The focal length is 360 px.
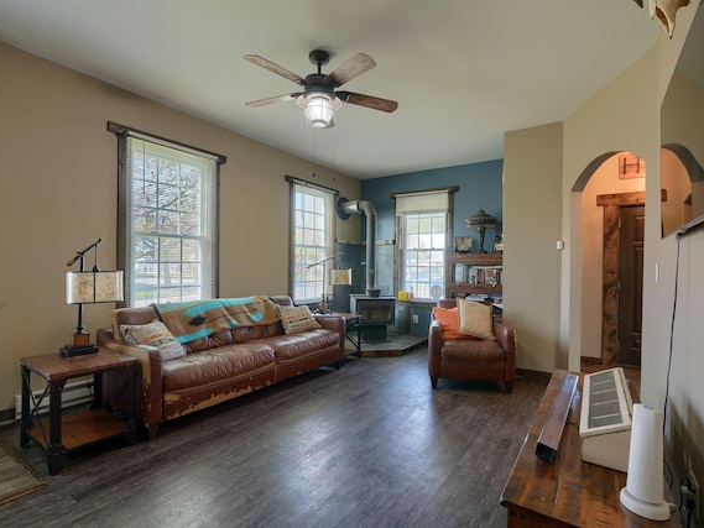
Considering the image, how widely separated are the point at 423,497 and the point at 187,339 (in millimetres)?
2539

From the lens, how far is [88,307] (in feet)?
11.0

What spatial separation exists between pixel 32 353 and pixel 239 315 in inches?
65.7

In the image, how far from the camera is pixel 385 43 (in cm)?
264

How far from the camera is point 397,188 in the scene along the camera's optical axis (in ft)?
21.1

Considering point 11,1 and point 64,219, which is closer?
point 11,1

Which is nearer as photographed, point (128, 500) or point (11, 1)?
point (128, 500)

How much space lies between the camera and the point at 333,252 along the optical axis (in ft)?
20.1

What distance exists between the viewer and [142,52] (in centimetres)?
290

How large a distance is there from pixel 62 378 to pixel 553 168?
15.4 feet

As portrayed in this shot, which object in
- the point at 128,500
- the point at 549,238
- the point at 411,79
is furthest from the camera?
the point at 549,238

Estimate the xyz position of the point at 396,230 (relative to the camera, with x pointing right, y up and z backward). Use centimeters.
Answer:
(80, 59, -638)

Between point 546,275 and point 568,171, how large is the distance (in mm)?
1147

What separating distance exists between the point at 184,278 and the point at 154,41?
231 cm

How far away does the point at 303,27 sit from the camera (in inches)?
98.7

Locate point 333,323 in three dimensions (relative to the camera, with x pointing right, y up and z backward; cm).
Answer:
(-22, -73, -450)

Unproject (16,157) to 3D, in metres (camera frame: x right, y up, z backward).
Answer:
(-2.60, 0.83, -2.95)

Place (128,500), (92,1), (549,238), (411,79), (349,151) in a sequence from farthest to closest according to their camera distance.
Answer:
(349,151) > (549,238) > (411,79) > (92,1) > (128,500)

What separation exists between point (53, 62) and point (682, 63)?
426cm

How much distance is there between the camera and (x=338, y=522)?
1792mm

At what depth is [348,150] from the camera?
5.15 m

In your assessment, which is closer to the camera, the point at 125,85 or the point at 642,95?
the point at 642,95

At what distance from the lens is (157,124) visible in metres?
3.81
